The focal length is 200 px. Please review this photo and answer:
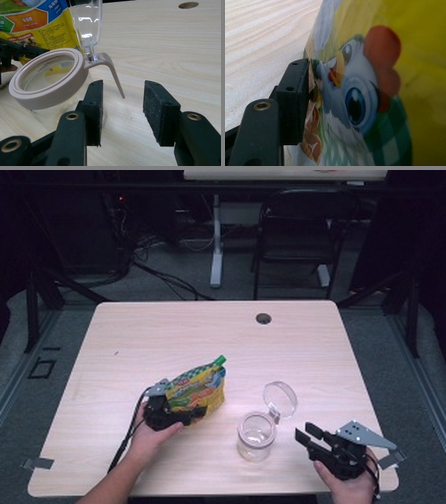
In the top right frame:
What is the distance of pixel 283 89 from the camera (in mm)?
82

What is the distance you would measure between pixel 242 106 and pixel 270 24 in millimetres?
86

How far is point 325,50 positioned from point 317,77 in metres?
0.01

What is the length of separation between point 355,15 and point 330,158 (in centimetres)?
5.9

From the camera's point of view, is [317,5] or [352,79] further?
[317,5]

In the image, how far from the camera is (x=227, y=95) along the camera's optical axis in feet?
0.41

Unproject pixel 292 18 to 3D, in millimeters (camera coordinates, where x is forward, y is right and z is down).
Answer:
(192, -43, -65)

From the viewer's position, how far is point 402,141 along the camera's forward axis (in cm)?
5.4

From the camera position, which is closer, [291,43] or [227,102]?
[227,102]

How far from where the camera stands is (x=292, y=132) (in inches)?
3.32

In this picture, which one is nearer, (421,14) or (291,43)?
(421,14)

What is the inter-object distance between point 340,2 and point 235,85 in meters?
0.09

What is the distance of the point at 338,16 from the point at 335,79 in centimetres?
2.6

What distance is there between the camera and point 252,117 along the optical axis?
0.07m

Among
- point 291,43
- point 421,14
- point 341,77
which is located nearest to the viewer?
point 421,14

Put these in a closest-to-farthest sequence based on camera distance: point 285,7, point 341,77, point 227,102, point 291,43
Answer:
point 341,77
point 227,102
point 291,43
point 285,7

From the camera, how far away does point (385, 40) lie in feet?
0.18

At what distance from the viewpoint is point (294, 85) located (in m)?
0.09

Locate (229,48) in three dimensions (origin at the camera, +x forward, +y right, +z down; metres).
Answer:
(0.147, -0.081, -0.027)

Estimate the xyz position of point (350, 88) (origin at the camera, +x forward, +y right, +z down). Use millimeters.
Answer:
(69, 5, 2)

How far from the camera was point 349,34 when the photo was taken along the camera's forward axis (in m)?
0.07

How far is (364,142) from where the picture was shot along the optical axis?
0.07 m
